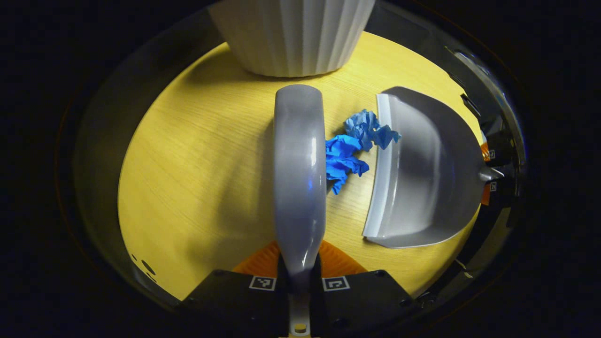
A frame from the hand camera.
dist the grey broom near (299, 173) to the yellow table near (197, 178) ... 0.148 meters
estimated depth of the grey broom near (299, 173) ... 0.087 meters
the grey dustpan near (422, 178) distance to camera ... 0.152 meters
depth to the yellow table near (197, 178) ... 0.159 meters
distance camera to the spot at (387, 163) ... 0.157 meters
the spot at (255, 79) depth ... 0.182 meters
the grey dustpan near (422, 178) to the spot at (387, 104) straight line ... 0.127 meters
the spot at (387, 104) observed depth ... 0.168 meters
